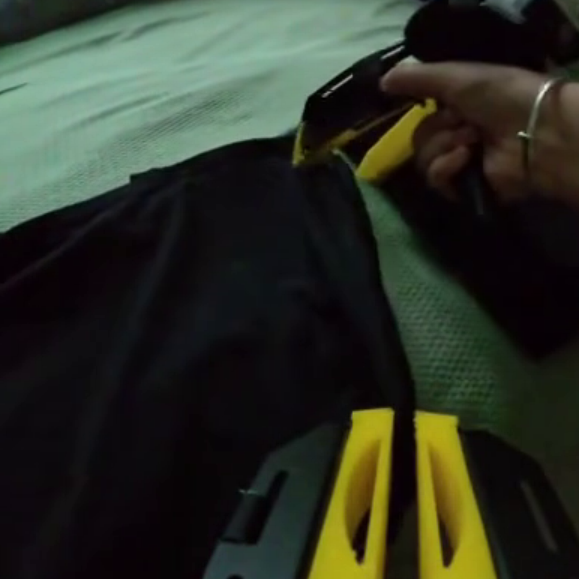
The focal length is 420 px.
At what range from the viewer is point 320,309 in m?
0.339

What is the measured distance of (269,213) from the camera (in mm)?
422

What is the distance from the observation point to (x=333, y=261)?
1.162 ft

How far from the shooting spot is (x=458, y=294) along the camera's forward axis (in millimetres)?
342

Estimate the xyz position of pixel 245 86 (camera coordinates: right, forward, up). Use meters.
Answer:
(-0.096, 0.784, 0.379)

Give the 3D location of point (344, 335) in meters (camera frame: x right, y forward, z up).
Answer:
(0.041, 0.320, -0.034)

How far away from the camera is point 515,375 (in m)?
0.305

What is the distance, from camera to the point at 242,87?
30.68 inches

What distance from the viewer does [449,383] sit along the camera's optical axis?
0.292 meters

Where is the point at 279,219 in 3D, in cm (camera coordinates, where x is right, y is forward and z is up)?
(-1.0, 41.2, 6.6)

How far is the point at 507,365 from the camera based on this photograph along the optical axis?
0.306 metres

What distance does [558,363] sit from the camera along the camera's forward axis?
0.319 meters

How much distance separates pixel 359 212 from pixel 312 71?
1.970 ft
